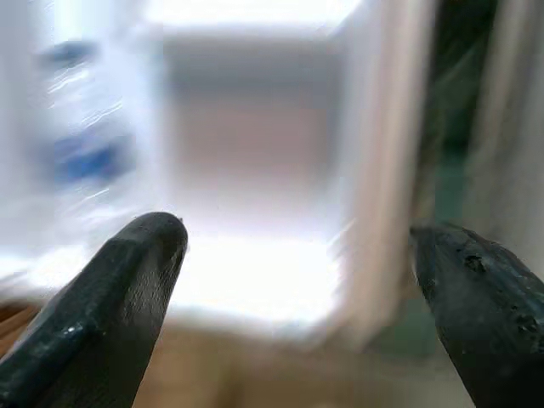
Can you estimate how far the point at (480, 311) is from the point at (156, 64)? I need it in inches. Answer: 12.6
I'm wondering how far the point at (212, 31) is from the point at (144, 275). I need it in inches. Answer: 10.8
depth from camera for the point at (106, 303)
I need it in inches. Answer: 2.3
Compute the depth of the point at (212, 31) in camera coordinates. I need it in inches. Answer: 11.5
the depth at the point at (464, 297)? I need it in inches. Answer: 2.9
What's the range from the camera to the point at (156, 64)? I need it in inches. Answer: 12.3
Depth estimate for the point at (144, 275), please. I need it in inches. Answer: 2.8
